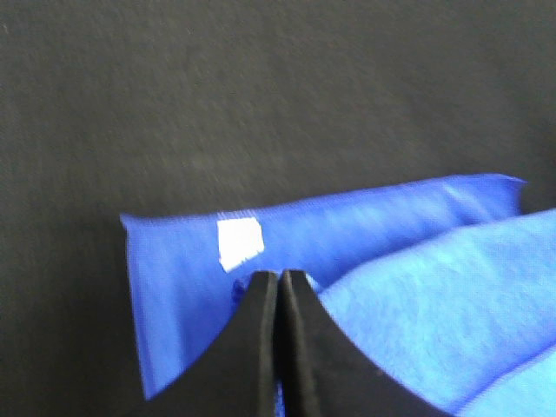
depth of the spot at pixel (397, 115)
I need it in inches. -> 14.8 inches
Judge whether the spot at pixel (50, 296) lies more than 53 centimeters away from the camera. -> no
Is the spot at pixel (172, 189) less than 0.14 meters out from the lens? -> no
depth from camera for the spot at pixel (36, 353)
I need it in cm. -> 20.6 centimeters
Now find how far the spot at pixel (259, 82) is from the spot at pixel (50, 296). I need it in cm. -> 20.4 centimeters
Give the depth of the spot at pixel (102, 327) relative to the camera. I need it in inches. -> 8.7 inches
